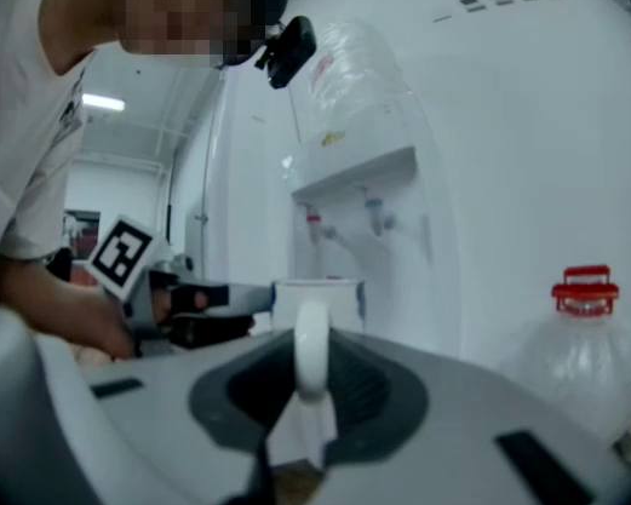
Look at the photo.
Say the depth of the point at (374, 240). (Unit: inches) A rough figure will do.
around 11 in
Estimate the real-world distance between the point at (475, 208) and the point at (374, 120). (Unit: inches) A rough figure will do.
around 8 in
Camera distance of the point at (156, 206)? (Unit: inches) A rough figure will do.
around 123 in
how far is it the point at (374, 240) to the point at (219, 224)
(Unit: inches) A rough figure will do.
around 25 in
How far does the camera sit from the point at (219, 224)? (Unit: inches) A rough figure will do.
around 27 in
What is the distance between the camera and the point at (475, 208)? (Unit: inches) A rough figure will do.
around 8 in
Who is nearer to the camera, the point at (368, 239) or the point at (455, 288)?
the point at (455, 288)
